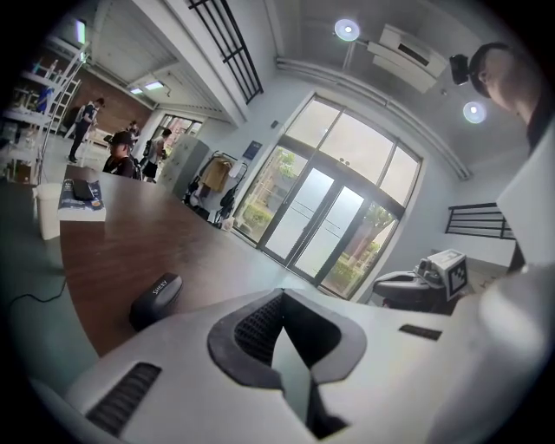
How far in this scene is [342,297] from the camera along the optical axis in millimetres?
2770

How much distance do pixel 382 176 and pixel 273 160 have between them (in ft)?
8.918

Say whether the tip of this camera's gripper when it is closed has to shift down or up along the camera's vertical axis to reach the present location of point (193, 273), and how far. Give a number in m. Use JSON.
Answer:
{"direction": "down", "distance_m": 0.129}

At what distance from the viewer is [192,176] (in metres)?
2.962

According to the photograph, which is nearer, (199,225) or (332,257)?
(199,225)

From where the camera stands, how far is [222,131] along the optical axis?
296.8cm

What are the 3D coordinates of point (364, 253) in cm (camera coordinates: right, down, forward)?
(195.7, 72.4, 270.9)

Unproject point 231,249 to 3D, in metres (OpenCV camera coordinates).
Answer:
(-0.292, 0.157, 0.736)

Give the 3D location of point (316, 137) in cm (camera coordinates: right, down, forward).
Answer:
(88.4, -213.0, 287.1)

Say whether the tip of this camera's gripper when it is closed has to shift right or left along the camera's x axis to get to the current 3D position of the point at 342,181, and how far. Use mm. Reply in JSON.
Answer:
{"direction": "right", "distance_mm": 1425}

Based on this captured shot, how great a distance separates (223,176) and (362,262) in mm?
3814

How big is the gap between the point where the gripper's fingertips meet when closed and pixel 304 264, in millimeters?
3049

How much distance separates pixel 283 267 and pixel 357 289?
5.965ft

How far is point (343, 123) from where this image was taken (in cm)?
273.3

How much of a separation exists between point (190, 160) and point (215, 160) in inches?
34.16

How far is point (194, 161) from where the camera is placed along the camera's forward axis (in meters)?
2.800

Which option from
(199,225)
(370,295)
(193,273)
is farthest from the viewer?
(370,295)

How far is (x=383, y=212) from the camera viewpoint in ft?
8.598

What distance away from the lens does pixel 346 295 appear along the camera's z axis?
9.073 ft

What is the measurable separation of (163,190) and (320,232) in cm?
281.3

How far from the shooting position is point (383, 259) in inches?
91.08

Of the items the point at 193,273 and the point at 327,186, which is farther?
the point at 327,186

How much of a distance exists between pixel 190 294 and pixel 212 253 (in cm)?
28.2

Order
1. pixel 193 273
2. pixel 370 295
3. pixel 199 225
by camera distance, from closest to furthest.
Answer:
pixel 193 273 < pixel 199 225 < pixel 370 295

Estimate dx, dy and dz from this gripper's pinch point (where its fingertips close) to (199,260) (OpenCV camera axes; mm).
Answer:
(-344, 103, 369)

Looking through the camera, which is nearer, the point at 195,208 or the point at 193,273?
the point at 193,273

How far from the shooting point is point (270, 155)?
3055 mm
